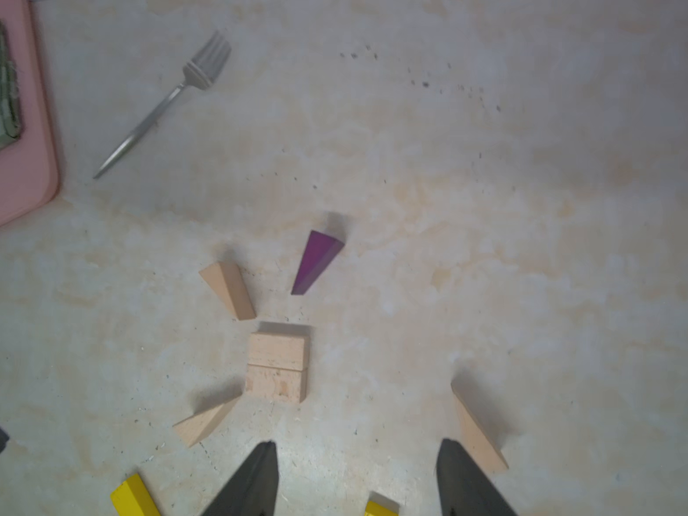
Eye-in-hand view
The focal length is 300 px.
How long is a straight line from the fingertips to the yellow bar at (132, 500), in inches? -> 15.2 inches
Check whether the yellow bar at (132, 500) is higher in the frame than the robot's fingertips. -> no
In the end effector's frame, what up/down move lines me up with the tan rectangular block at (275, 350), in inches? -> down by 4.0 inches
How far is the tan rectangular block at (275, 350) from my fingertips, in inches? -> 8.2 inches
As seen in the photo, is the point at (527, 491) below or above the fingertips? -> below
